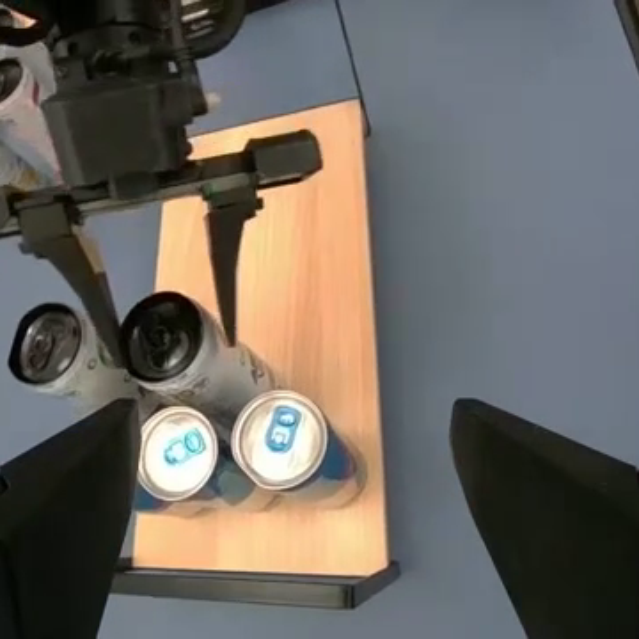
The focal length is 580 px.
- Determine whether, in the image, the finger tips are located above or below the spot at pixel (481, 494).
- In the image, the finger tips are above the spot at pixel (481, 494).
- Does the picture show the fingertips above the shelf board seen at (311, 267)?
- No.
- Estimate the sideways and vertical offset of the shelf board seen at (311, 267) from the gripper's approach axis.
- You'd move 44 mm right and 59 mm down.
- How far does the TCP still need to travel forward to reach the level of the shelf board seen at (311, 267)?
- Around 355 mm to go.
